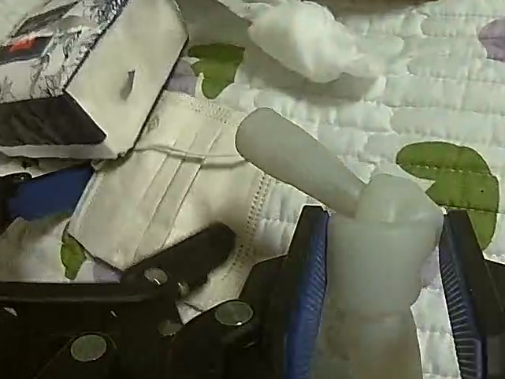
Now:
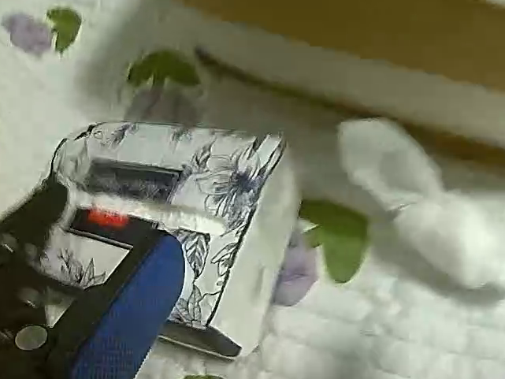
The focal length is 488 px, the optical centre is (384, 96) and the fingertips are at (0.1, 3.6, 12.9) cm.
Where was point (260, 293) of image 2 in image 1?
[131, 95]
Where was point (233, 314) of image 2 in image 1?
[94, 95]
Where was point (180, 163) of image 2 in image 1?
out of view
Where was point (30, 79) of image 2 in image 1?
[6, 8]
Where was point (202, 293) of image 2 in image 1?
[65, 68]
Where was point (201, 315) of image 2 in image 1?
[60, 84]
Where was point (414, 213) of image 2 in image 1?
[262, 18]
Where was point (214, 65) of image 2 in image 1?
out of view
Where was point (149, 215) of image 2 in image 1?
[47, 32]
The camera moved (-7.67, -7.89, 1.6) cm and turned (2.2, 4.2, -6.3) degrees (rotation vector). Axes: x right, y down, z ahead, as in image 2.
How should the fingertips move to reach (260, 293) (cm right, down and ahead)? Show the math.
Match in image 1: (131, 95)
Lens distortion: too large to triangulate
Depth ≈ 17.2 cm
Right of the camera ≈ -4.8 cm
Down from the camera ≈ 7.6 cm
Offset = (right, down, depth) − fingertips = (-4.8, 7.6, 17.2) − (0.1, 3.6, 12.9) = (-4.9, 4.0, 4.3) cm
Between the fingers? no
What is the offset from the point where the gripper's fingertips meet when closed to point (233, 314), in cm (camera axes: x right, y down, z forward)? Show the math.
Match in image 1: (94, 95)
Lens distortion: too large to triangulate
Depth ≈ 15.1 cm
Right of the camera ≈ -5.2 cm
Down from the camera ≈ 7.6 cm
Offset = (right, down, depth) − fingertips = (-5.2, 7.6, 15.1) − (0.1, 3.6, 12.9) = (-5.3, 4.0, 2.2) cm
Between the fingers? no
